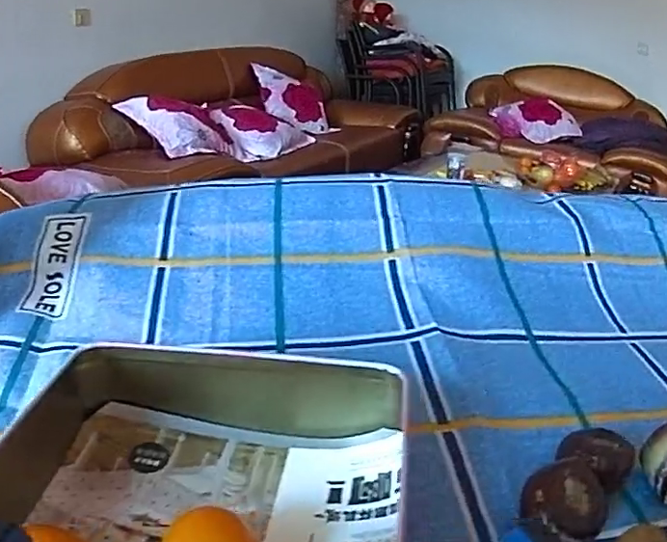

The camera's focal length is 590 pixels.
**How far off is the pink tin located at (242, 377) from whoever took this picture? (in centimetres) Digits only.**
25

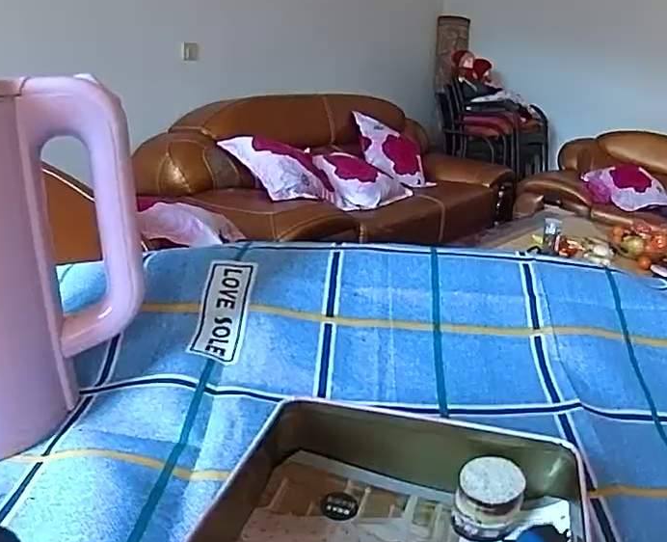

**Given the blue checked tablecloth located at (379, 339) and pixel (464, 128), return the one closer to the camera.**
blue checked tablecloth located at (379, 339)

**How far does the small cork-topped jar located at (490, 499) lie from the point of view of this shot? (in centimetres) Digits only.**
24

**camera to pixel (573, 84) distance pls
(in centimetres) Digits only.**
393

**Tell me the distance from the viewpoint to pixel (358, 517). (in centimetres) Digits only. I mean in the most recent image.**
27

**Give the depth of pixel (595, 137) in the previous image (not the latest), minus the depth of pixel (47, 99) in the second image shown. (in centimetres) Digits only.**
290

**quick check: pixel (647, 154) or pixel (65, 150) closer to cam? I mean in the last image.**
pixel (65, 150)

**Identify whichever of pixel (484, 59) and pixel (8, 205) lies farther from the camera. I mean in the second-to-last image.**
pixel (484, 59)

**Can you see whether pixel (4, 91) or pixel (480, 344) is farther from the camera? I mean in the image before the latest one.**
pixel (4, 91)

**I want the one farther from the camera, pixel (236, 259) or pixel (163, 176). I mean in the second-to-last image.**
pixel (163, 176)

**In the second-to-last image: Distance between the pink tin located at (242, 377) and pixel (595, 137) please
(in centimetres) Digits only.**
344

